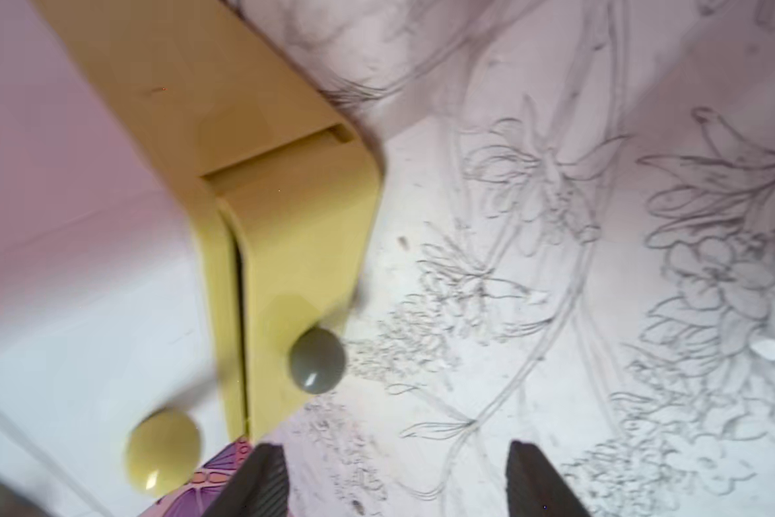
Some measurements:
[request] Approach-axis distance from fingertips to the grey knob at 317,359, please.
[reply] About 0.095 metres
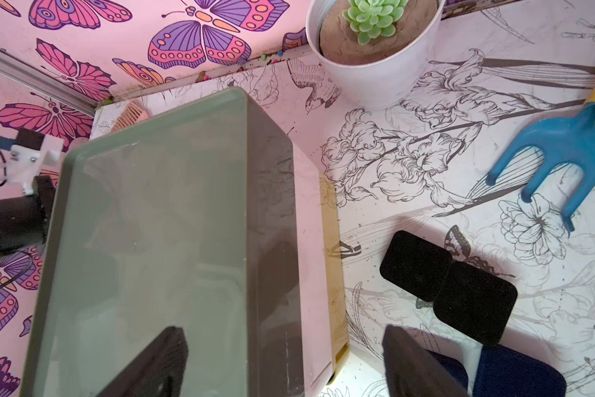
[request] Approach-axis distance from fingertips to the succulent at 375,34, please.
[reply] About 0.223 metres
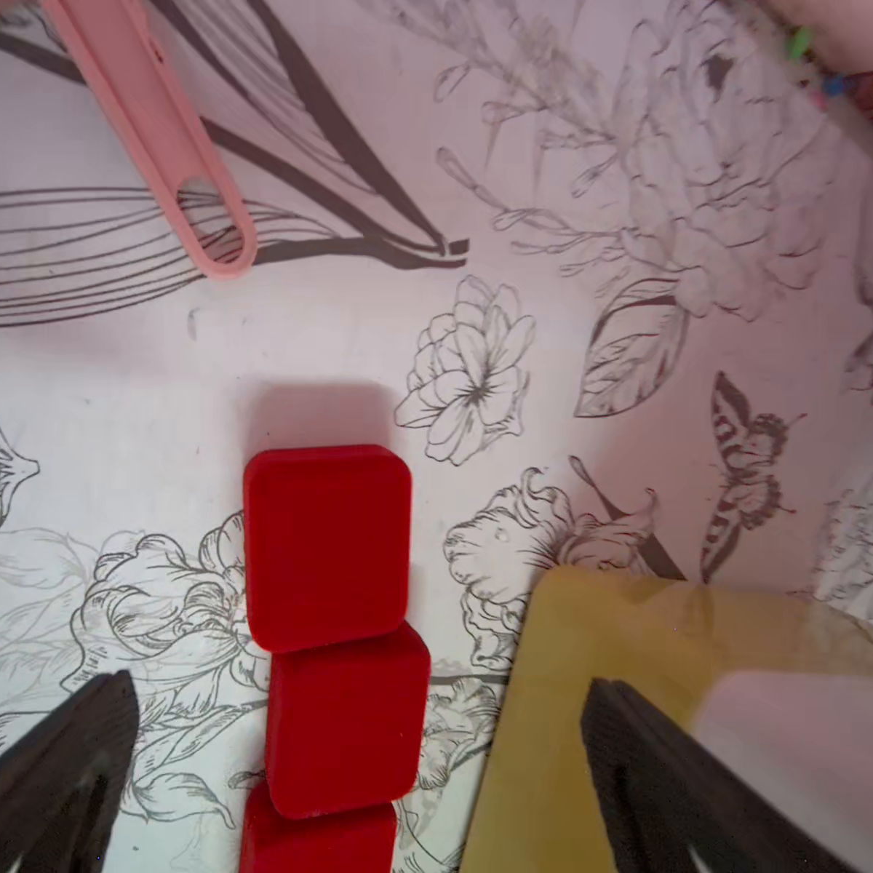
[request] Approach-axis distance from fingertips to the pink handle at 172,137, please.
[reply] About 0.096 metres
